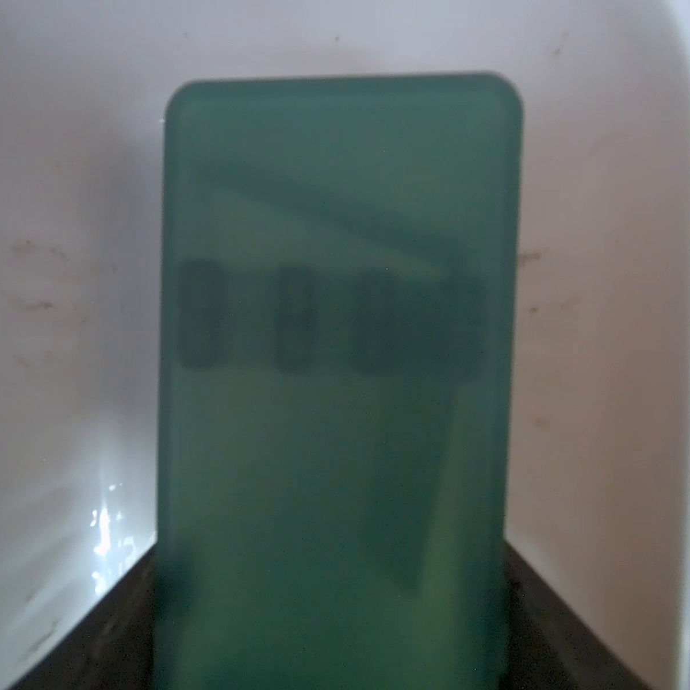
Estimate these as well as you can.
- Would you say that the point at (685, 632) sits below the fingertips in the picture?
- yes
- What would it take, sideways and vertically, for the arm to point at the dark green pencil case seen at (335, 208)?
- 2 mm right; 76 mm up
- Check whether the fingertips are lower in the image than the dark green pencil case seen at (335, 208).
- yes
